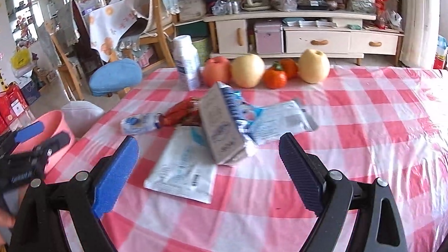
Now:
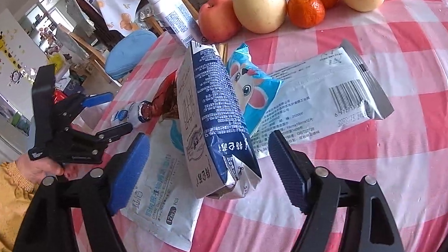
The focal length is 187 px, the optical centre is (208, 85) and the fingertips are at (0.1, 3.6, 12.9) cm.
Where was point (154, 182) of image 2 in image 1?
[179, 161]
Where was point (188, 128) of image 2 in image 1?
[216, 125]
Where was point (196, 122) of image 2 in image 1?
[223, 120]
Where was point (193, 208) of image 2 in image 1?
[211, 174]
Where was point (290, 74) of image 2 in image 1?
[264, 109]
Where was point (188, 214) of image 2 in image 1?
[208, 178]
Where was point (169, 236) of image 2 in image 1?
[194, 194]
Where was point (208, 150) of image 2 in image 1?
[236, 131]
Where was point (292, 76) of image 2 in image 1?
[266, 110]
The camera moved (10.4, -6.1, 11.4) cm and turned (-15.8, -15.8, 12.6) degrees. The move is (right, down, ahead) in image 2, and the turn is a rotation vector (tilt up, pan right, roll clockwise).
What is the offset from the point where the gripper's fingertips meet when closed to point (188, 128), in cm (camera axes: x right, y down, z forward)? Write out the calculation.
In image 1: (216, 125)
Lens distortion: small
Without the rotation = (216, 125) rotated by (15.8, 15.8, -12.6) degrees = (272, 65)
Parallax in x = 272 - 188 = 84 px
Pixels from centre = 272 - 208 = 64 px
Depth = (focal length * move right - pixels from centre * move ahead) / parallax = (187 * 10.4 - 64 * 11.4) / 84 = (1944.8 - 729.6) / 84 = 1215.2 / 84 = 14.5 cm
Right of the camera = (x - centre x) * depth / focal length = (188 - 208) * 14.5 / 187 = -1.6 cm
Down from the camera = (y - centre y) * depth / focal length = (128 - 85) * 14.5 / 187 = 3.3 cm
Offset = (right, down, depth) - fingertips = (-1.6, 3.3, 14.5) - (0.1, 3.6, 12.9) = (-1.7, -0.3, 1.6) cm
Between the fingers? maybe
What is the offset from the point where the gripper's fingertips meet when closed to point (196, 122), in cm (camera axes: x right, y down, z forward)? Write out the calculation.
In image 1: (223, 120)
Lens distortion: small
Without the rotation = (223, 120) rotated by (15.8, 15.8, -12.6) degrees = (279, 58)
Parallax in x = 279 - 196 = 83 px
Pixels from centre = 279 - 208 = 71 px
Depth = (focal length * move right - pixels from centre * move ahead) / parallax = (187 * 10.4 - 71 * 11.4) / 83 = (1944.8 - 809.4) / 83 = 1135.4 / 83 = 13.7 cm
Right of the camera = (x - centre x) * depth / focal length = (196 - 208) * 13.7 / 187 = -0.9 cm
Down from the camera = (y - centre y) * depth / focal length = (122 - 85) * 13.7 / 187 = 2.7 cm
Offset = (right, down, depth) - fingertips = (-0.9, 2.7, 13.7) - (0.1, 3.6, 12.9) = (-1.0, -0.9, 0.8) cm
Between the fingers? maybe
